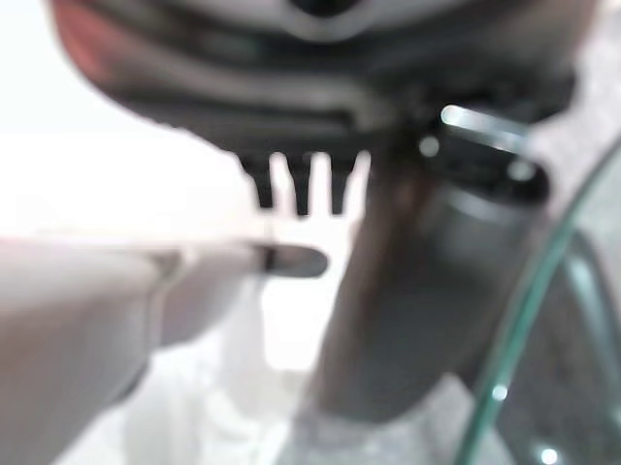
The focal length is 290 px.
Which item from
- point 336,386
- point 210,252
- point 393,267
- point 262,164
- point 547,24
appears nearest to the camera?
point 547,24

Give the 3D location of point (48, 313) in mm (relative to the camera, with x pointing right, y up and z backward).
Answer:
(-97, -24, -103)

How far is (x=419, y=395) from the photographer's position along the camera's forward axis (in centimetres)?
7.8

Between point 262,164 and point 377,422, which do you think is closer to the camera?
point 377,422

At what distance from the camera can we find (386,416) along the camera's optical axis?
0.088m

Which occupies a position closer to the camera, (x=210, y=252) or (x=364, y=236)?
(x=364, y=236)

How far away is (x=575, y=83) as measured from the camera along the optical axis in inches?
1.73

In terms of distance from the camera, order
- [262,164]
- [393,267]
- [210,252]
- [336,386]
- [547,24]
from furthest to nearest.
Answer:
[210,252], [262,164], [336,386], [393,267], [547,24]

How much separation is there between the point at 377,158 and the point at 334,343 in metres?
0.055

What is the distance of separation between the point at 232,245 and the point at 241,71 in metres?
0.391

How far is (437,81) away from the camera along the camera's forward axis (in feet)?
0.147

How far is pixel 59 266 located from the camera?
12.3cm

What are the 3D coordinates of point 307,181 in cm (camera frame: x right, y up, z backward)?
(-0.9, 3.3, -15.4)

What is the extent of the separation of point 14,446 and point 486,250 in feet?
0.406

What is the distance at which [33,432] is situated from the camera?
0.083 metres

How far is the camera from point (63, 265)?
0.125 meters

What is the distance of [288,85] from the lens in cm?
4.6

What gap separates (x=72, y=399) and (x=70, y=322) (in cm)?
2.7

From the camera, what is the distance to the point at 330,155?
0.070m

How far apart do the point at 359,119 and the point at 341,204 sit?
0.388 ft

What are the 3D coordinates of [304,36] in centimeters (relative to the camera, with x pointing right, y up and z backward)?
(-0.3, 2.8, -4.0)
